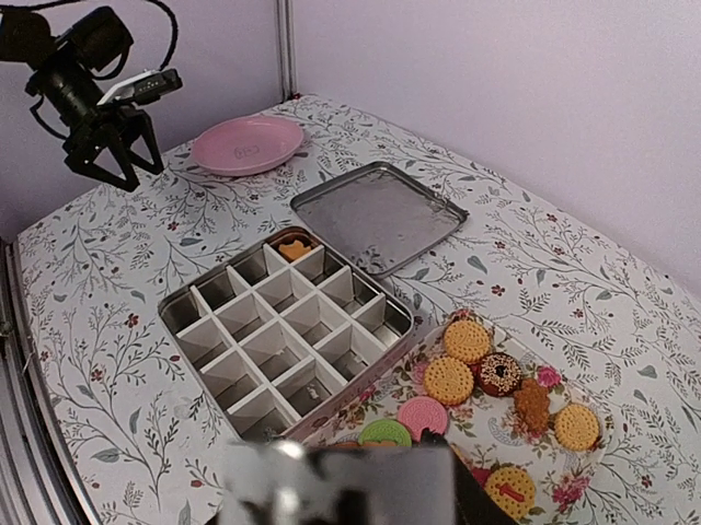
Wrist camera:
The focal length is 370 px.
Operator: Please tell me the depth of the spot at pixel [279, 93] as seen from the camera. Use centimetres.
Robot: Somewhere near 84.4 cm.
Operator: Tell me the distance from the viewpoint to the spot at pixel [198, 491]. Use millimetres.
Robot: Roughly 255 mm.
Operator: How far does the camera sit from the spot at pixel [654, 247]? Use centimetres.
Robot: 44.6 cm or so.
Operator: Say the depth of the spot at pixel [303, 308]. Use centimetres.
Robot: 34.1 cm, roughly.
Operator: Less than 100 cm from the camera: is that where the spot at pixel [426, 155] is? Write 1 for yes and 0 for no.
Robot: 1
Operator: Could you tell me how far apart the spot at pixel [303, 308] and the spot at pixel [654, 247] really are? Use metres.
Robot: Approximately 0.528 m.
